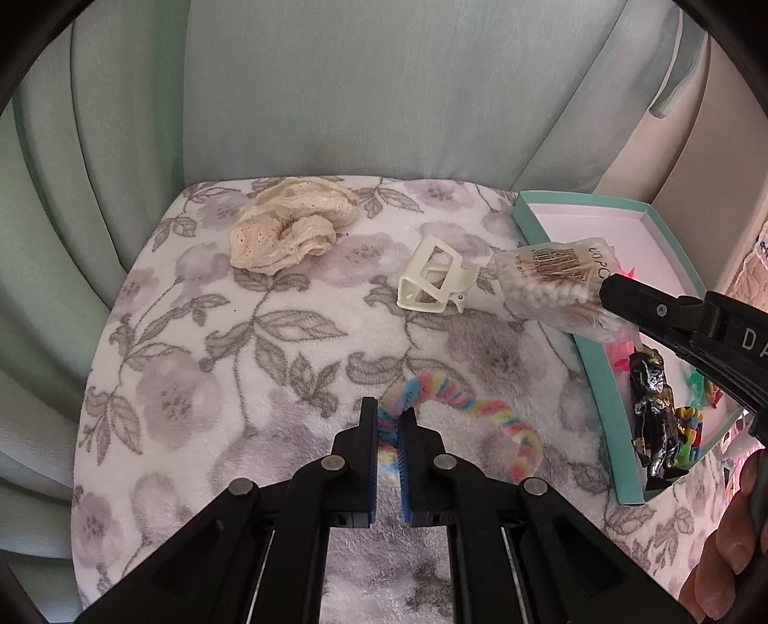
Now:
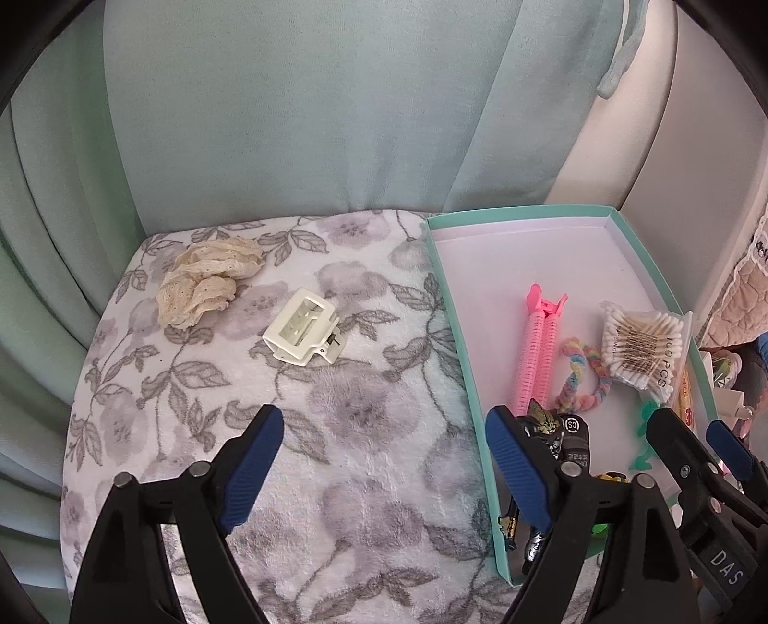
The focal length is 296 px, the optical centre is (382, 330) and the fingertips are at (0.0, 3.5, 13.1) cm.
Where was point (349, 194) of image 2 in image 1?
[435, 161]
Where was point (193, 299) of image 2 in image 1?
[297, 236]
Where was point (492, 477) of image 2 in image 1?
[621, 407]
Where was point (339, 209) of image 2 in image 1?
[423, 174]
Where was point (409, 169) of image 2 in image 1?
[495, 148]
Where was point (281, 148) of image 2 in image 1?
[381, 102]
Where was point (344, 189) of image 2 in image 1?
[431, 156]
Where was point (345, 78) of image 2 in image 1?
[460, 52]
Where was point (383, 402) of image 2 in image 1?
[516, 350]
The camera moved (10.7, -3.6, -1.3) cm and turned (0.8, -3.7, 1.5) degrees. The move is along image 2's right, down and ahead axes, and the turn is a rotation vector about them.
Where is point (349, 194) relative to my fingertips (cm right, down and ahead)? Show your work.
Match in image 1: (435, 161)
Lens distortion: too large to triangulate
Estimated depth ≈ 29.1 cm
Right of the camera ≈ -3.5 cm
Down from the camera ≈ -14.6 cm
Offset = (right, down, depth) − fingertips = (-3.5, -14.6, 29.1) − (0.0, 3.5, 13.1) = (-3.5, -18.1, 16.0) cm
Between the fingers? no
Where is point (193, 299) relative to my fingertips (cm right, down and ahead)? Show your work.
Match in image 1: (297, 236)
Lens distortion: too large to triangulate
Estimated depth ≈ 20.1 cm
Right of the camera ≈ -15.1 cm
Down from the camera ≈ -2.4 cm
Offset = (right, down, depth) − fingertips = (-15.1, -2.4, 20.1) − (0.0, 3.5, 13.1) = (-15.1, -5.9, 7.0) cm
Between the fingers? no
